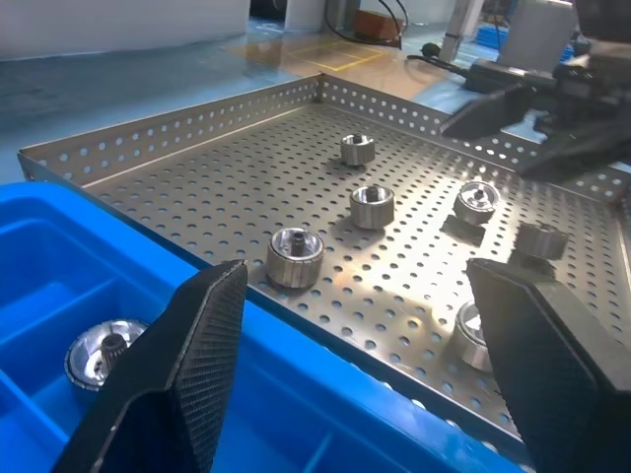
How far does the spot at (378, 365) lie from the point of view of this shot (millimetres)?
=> Roughly 163 millimetres from the viewpoint.
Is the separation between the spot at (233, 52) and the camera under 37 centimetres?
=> No
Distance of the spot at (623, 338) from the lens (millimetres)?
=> Estimated at 247 millimetres.
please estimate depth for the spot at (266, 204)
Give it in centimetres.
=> 31.2 centimetres or so.
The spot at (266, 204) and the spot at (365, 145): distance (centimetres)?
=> Around 12.9 centimetres.
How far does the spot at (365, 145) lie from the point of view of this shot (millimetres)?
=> The spot at (365, 145) sits about 380 millimetres away.
